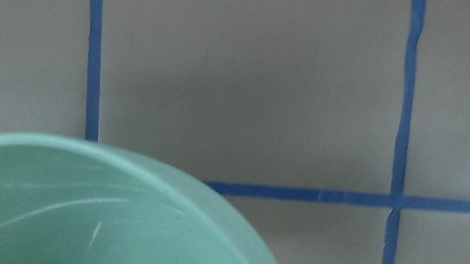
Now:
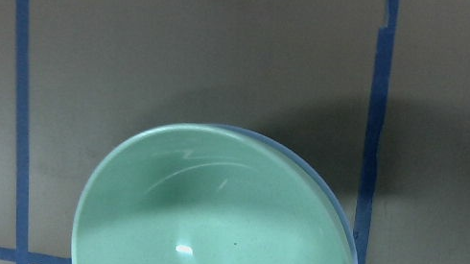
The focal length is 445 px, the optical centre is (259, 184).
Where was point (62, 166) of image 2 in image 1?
out of view
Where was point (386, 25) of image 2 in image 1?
out of view
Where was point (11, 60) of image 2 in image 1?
out of view
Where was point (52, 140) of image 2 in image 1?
out of view
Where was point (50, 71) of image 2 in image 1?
out of view
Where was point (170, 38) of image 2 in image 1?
out of view
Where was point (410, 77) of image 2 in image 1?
out of view
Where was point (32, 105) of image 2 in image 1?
out of view
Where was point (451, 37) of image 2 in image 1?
out of view
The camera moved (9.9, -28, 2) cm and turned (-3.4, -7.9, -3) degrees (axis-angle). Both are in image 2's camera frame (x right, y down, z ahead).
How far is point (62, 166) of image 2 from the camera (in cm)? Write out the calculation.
In image 1: out of view, so can't triangulate
Estimated depth ≈ 30.9 cm
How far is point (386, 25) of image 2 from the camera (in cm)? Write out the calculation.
In image 1: out of view, so can't triangulate
Estimated depth ≈ 26.2 cm
